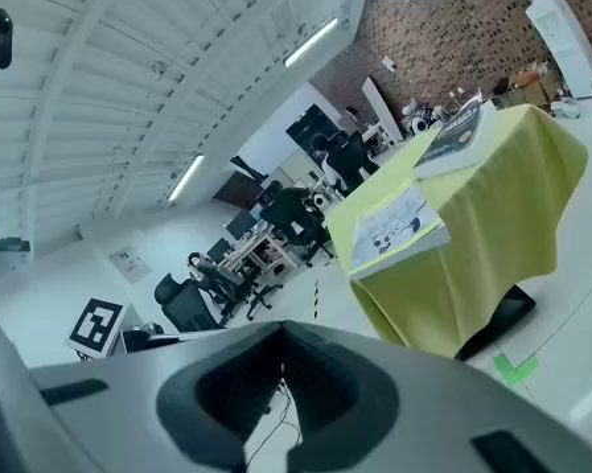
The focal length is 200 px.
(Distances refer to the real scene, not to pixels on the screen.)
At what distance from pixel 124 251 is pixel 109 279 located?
26.76 inches

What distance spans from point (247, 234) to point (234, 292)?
4.698ft

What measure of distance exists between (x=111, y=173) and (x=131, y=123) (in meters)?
1.048

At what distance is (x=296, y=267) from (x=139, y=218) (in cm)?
363.9

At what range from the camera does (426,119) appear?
10.258 feet

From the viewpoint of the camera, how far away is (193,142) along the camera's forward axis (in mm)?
3857

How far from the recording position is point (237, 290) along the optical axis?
9.570ft

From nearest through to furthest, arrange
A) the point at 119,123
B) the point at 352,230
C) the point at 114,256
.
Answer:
the point at 352,230, the point at 119,123, the point at 114,256

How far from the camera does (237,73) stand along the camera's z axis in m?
2.934

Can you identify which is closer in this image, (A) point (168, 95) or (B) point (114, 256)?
(A) point (168, 95)

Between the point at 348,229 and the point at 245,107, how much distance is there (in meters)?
4.648

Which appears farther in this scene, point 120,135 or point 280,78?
point 280,78

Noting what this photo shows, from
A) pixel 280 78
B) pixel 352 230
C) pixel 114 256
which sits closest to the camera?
pixel 352 230

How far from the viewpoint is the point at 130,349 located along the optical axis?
0.137 meters

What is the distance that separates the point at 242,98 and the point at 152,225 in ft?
11.607

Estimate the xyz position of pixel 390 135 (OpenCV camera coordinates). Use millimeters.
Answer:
(2585, -2700, 4821)

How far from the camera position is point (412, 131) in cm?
369.1

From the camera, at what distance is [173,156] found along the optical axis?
369.9 cm

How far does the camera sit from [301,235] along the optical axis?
9.714 feet

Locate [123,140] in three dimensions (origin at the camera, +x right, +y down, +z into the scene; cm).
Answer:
(-262.2, -145.3, 225.8)

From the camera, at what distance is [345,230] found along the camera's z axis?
696 millimetres

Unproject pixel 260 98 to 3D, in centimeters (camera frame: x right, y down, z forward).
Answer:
(-79.4, -326.2, 409.8)

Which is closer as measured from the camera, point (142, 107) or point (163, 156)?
point (142, 107)
